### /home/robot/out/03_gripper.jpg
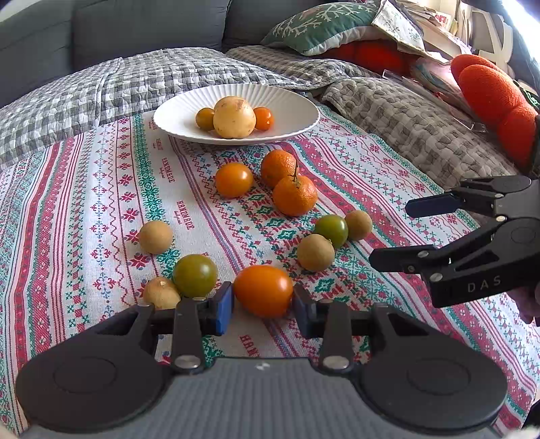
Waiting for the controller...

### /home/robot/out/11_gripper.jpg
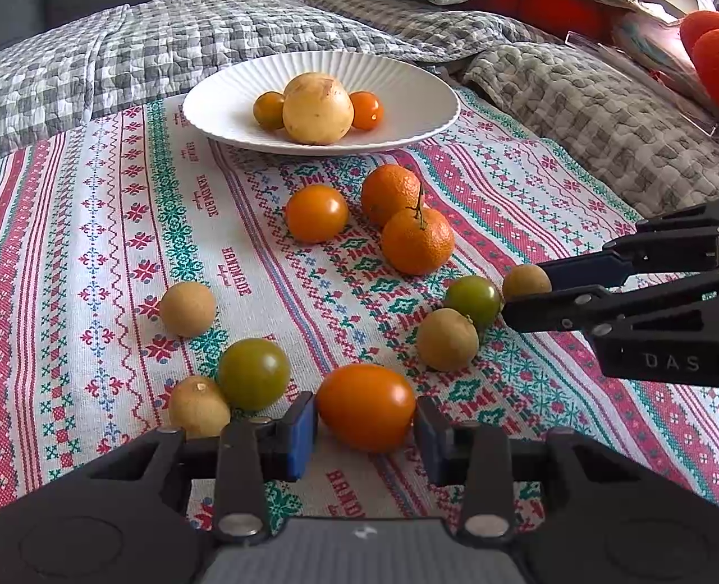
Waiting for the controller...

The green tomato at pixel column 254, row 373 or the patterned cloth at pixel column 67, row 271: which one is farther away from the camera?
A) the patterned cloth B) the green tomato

A

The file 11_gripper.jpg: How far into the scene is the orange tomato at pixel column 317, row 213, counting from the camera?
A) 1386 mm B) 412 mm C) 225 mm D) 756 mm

C

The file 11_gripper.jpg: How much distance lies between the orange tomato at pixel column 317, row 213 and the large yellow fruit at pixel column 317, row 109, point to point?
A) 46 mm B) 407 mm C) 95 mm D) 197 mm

C

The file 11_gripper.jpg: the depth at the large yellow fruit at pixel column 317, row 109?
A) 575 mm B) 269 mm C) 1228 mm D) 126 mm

B

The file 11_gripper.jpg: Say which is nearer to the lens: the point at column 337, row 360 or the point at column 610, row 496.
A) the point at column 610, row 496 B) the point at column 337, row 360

A

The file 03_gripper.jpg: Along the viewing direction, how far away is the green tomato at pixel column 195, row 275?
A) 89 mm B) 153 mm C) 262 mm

B

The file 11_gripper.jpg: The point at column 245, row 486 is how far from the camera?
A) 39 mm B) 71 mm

B

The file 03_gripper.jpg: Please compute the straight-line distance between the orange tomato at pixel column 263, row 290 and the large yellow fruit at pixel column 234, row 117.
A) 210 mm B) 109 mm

A

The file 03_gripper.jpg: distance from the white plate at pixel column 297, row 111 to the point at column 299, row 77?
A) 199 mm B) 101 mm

A

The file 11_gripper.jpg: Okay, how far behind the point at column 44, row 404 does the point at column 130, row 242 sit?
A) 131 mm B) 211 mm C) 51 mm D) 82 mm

D

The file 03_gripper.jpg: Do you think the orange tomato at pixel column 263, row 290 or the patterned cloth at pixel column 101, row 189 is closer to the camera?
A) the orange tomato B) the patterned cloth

A

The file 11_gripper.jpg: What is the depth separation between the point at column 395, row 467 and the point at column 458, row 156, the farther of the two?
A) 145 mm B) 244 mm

A

